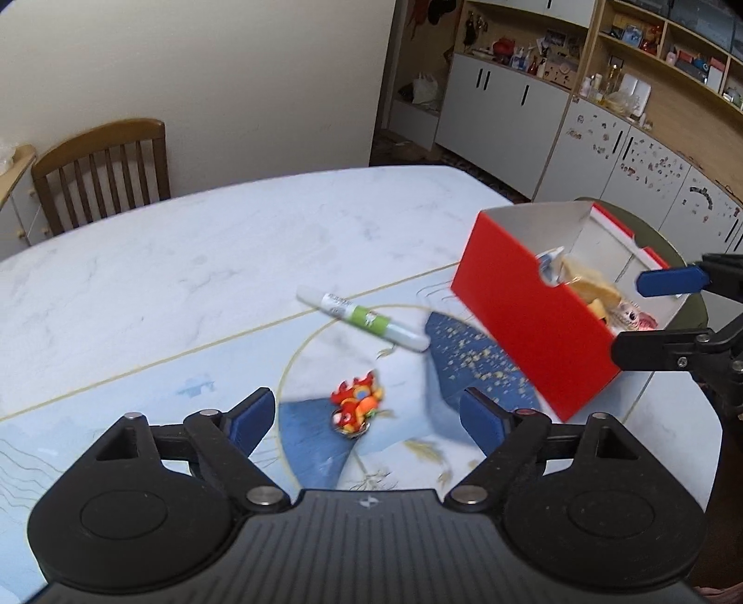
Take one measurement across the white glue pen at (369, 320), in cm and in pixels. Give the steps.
True size ≈ 14.4 cm
Opposite edges: (297, 290), (429, 346)
Apparent size = √((429 - 297)² + (346 - 290)²) = 143 px
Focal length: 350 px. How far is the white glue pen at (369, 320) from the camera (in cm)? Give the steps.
Depth = focal length × true size / apparent size = 350 × 14.4 / 143 = 35.2 cm
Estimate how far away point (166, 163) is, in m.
0.848
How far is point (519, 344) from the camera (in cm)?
32.8
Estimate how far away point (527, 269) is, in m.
0.295
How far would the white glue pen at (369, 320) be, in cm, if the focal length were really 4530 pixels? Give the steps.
Depth = focal length × true size / apparent size = 4530 × 14.4 / 143 = 456.2 cm
